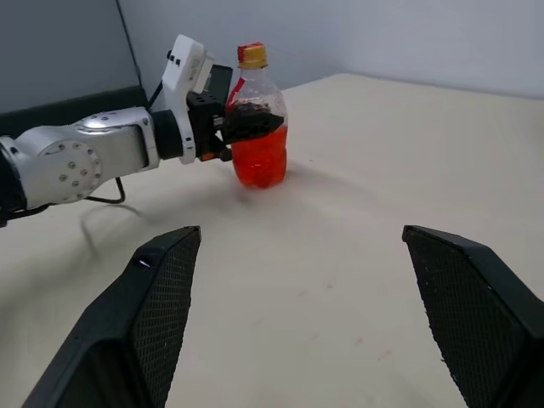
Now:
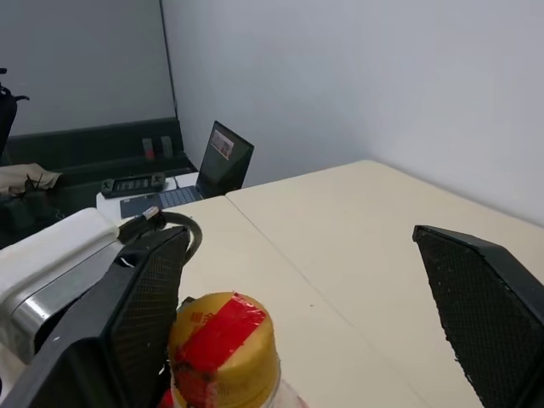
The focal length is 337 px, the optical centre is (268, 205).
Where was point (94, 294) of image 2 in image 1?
on the gripper
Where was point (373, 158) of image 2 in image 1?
[345, 71]
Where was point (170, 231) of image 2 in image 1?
on the gripper
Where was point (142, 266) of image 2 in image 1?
on the gripper
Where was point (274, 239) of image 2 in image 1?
hidden
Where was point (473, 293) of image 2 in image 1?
on the gripper
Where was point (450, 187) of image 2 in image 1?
[420, 81]
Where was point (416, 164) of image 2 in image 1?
[385, 67]
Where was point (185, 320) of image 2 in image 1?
on the gripper
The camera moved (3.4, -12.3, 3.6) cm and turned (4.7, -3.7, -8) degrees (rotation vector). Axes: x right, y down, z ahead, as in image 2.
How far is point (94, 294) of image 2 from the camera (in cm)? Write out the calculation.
Same point in image 1: it moves with the camera, so can't triangulate
Depth by eye ≈ 6.3 cm
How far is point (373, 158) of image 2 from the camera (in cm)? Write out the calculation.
Same point in image 1: (345, 71)
Lens distortion: small
Without the rotation = (345, 71) rotated by (-4.7, 3.7, 8) degrees = (382, 113)
Parallax in y = 113 − 158 = -45 px
Pixels from centre = 113 − 205 = -92 px
Depth = (focal length × move down − pixels from centre × move ahead) / parallax = (337 × (-12.3) − (-92) × 3.6) / (-45) = (-4145.1 − (-331.2)) / (-45) = -3813.9 / (-45) = 84.8 cm
